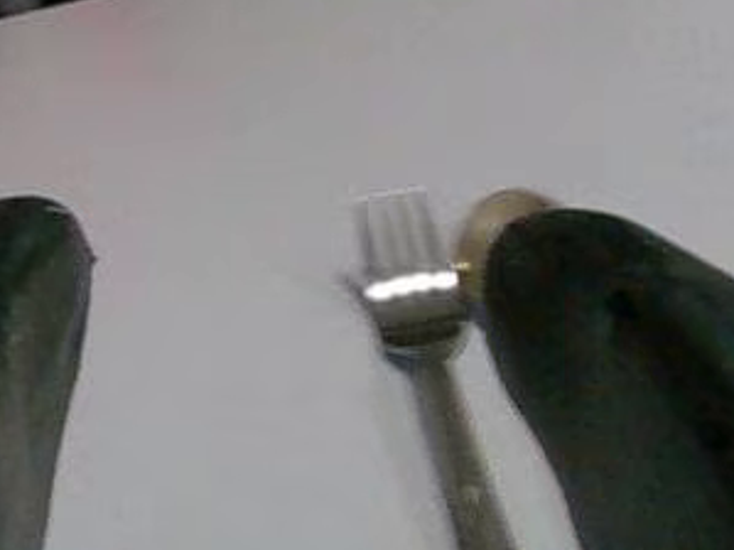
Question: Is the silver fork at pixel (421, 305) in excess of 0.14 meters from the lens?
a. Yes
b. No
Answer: a.

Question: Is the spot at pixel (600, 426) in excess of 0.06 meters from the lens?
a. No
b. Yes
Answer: b.

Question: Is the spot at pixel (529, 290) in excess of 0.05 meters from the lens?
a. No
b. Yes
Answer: b.

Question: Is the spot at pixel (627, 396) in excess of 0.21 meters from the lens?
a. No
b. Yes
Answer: a.

